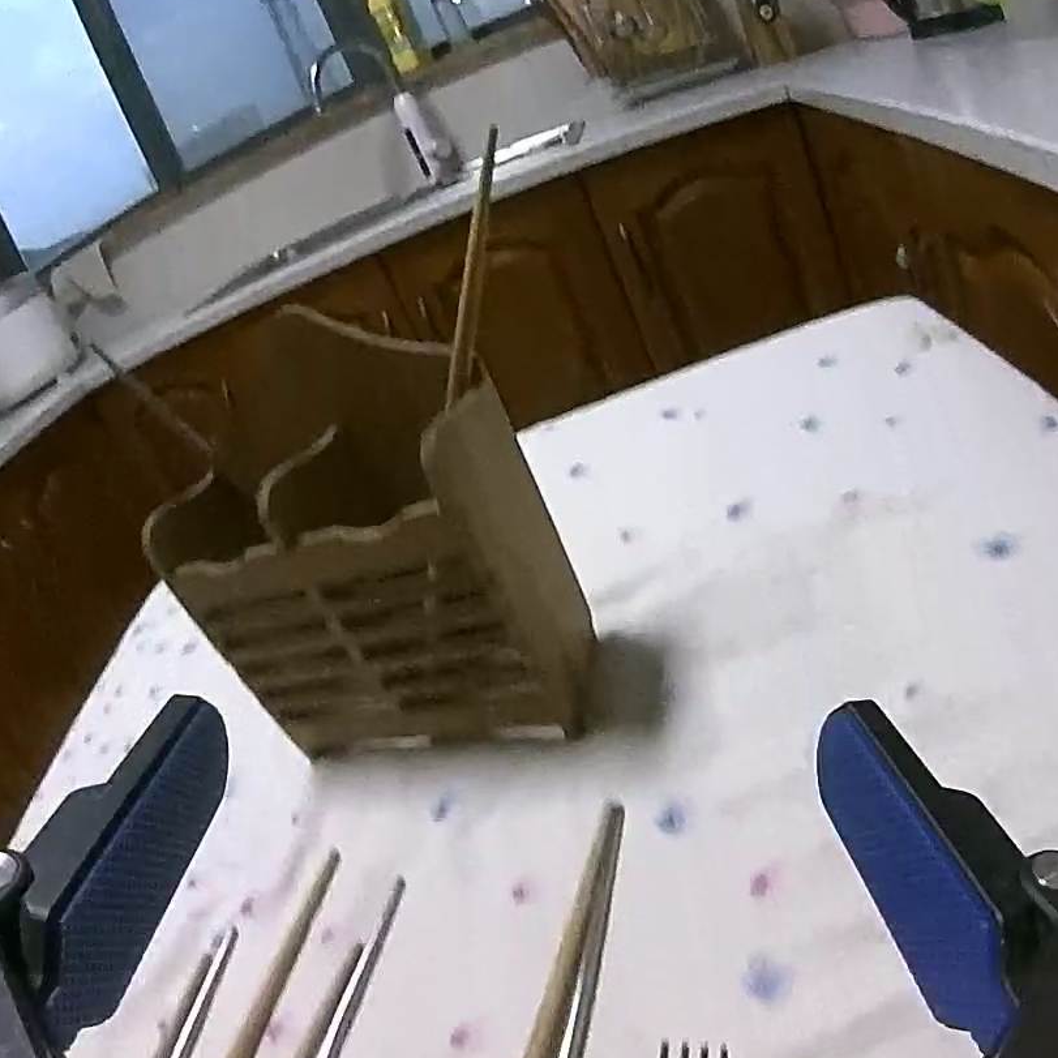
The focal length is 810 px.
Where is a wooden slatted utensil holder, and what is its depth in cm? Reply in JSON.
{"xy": [365, 555], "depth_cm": 28.9}
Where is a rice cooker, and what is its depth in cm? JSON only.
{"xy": [17, 337], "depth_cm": 165.9}
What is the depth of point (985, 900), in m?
0.061
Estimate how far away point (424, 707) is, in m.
0.332
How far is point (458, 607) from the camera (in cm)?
29.6
